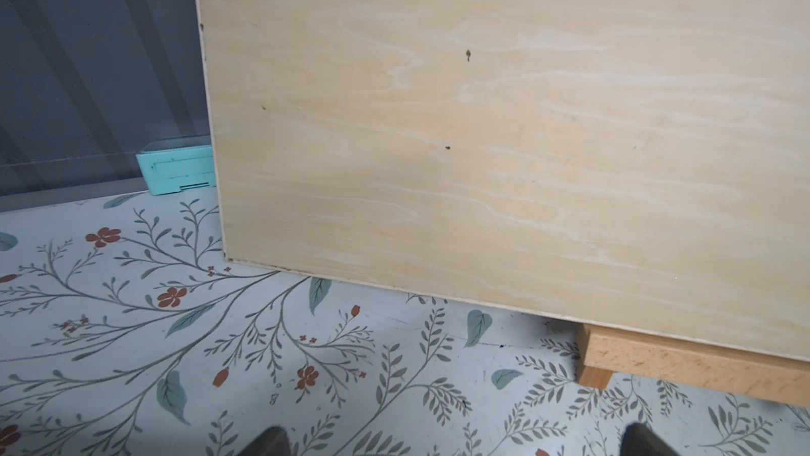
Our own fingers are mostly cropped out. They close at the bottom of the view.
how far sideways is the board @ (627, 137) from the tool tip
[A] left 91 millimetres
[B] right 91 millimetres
[B] right 91 millimetres
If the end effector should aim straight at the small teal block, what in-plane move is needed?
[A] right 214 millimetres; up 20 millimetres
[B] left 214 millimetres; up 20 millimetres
[B] left 214 millimetres; up 20 millimetres
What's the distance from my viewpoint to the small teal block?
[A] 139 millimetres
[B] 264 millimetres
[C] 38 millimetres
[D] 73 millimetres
[B] 264 millimetres
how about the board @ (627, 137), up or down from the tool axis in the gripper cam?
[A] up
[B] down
[A] up
